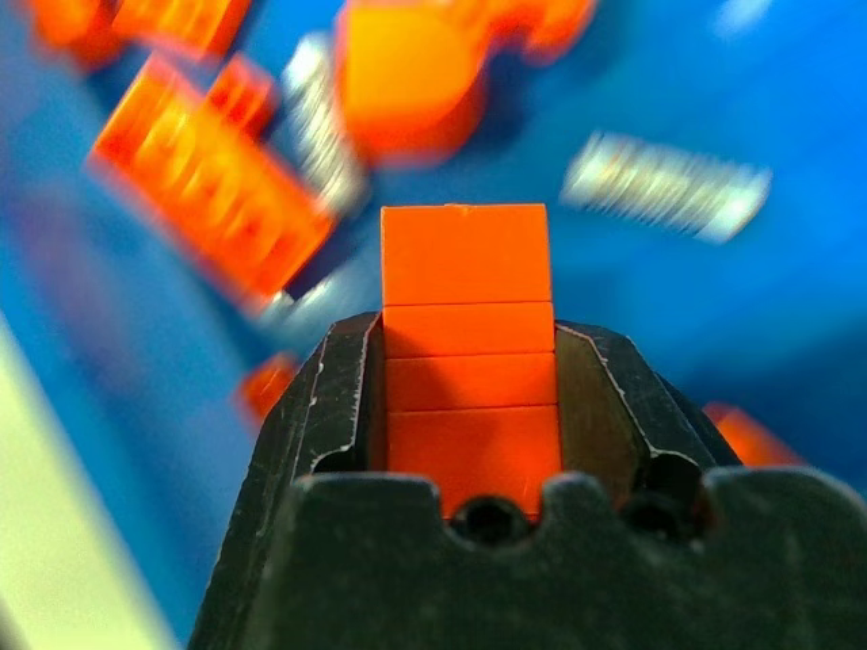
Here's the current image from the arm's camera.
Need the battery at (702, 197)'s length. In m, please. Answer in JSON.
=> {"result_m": 0.049}
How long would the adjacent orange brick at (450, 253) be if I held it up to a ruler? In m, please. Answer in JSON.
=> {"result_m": 0.033}
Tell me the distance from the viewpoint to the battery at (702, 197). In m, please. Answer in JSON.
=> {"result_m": 0.134}
